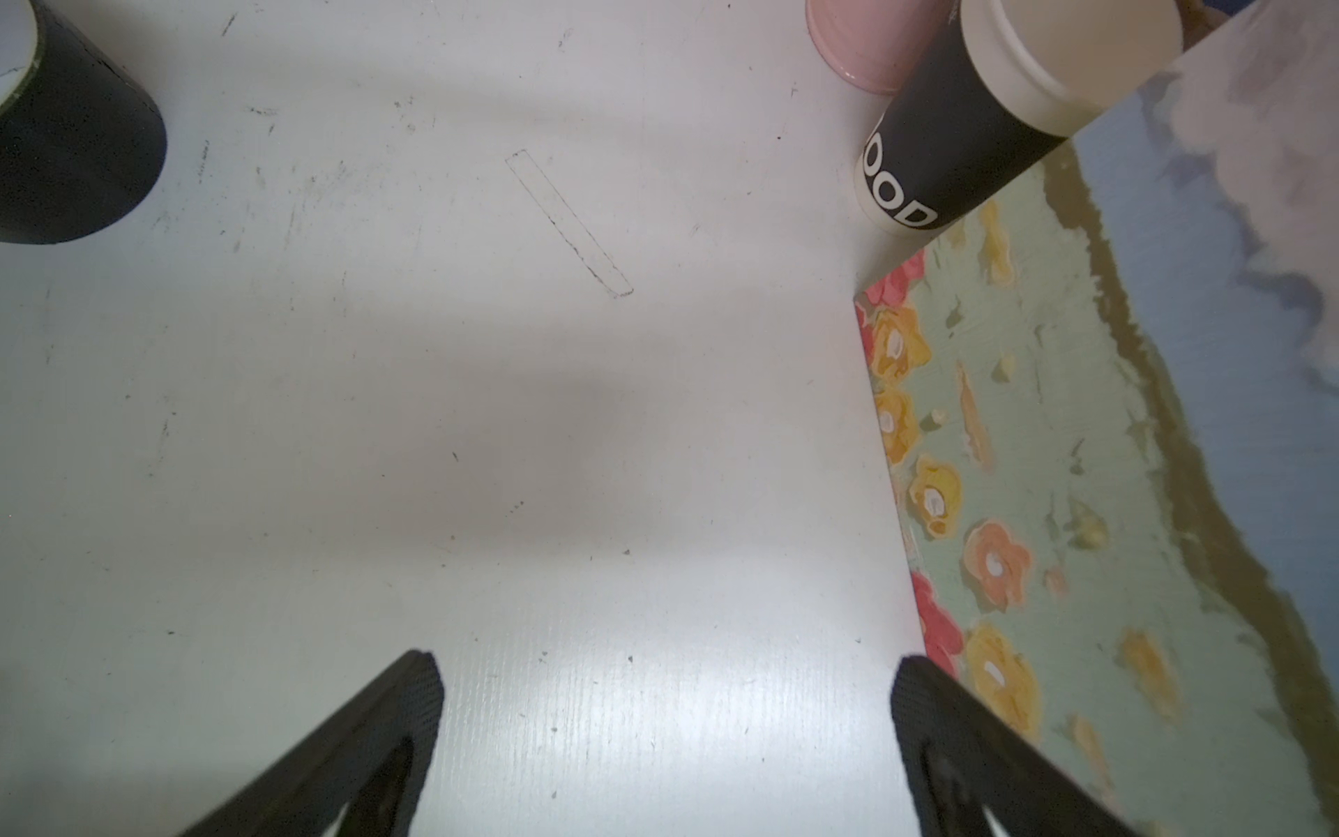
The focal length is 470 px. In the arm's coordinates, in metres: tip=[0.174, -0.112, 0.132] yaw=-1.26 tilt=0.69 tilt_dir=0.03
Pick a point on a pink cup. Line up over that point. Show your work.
Pink cup: pixel (872, 36)
Going straight down, the gripper lands at: (603, 591)
Gap right in the picture: about 0.144 m
Gap up in the picture: about 0.281 m
Picture right, in the arm's axes = (cos(yaw), sin(yaw)) = (cos(-1.26), sin(-1.26)) = (0.306, -0.952)
Picture up, in the arm's axes = (-sin(yaw), cos(yaw)) = (0.952, 0.306)
Move = gap right * picture right + gap up * picture up = 0.144 * (0.306, -0.952) + 0.281 * (0.952, 0.306) = (0.312, -0.051) m
New position = tip + move = (0.174, -0.112) + (0.312, -0.051) = (0.486, -0.163) m
Distance to move = sqrt(0.312^2 + (-0.051)^2) = 0.316 m
Lined up before the move (within 0.02 m)? 0.316 >= 0.02, so no
